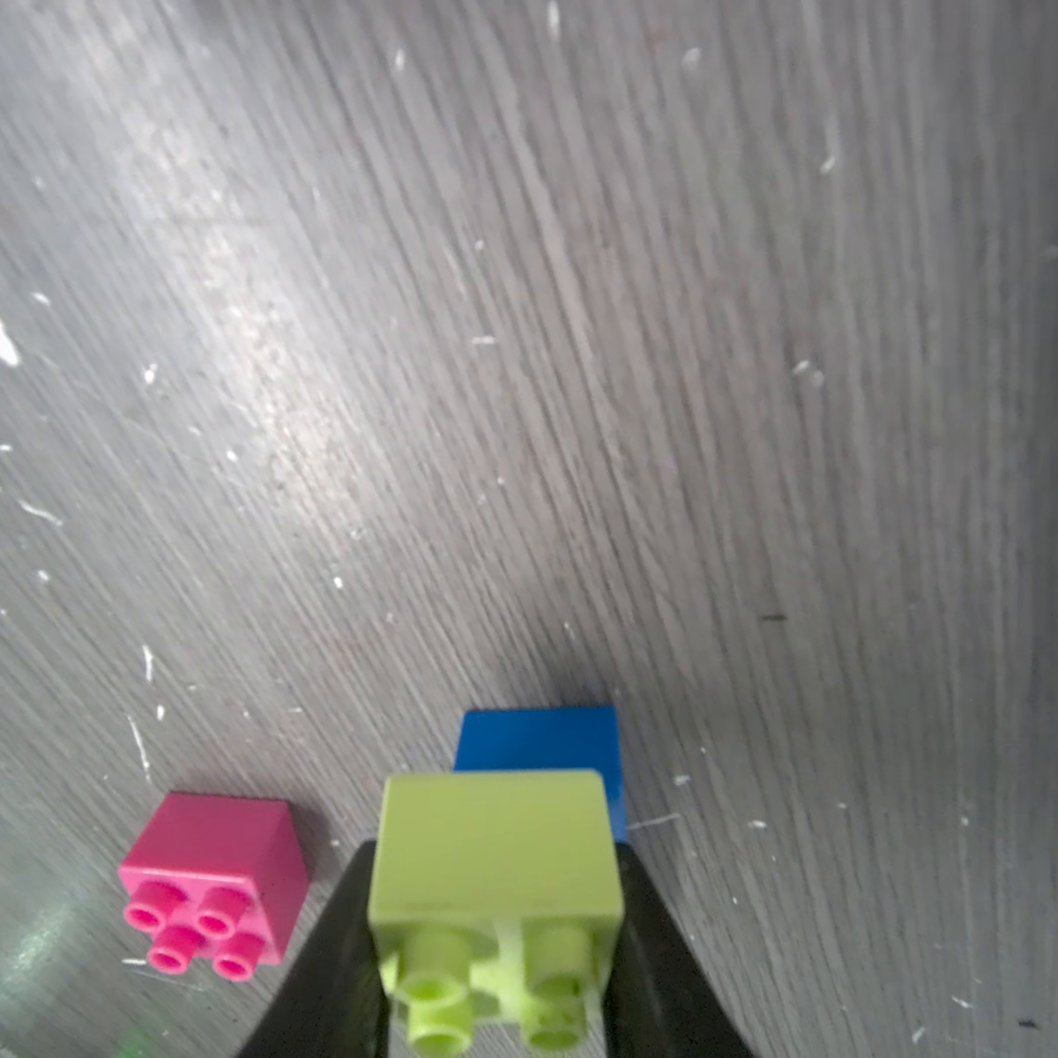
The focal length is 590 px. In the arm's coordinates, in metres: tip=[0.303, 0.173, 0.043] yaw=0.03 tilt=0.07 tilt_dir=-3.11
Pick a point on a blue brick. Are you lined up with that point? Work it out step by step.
Blue brick: pixel (537, 736)
Going straight down, the gripper lands at: (515, 872)
Offset right in the picture ≈ 0.002 m
Offset up in the picture ≈ 0.002 m
Picture right, in the arm's axes = (cos(yaw), sin(yaw)) = (cos(0.03), sin(0.03)) = (1.000, 0.030)
Picture up, in the arm's axes = (-sin(yaw), cos(yaw)) = (-0.030, 1.000)
Move = offset right * picture right + offset up * picture up = 0.002 * (1.000, 0.030) + 0.002 * (-0.030, 1.000) = (0.002, 0.002) m
New position = tip + move = (0.303, 0.173) + (0.002, 0.002) = (0.305, 0.175) m
Length of the move = sqrt(0.002^2 + 0.002^2) = 0.003 m
Lined up (within 0.02 m)? 0.003 < 0.02, so yes
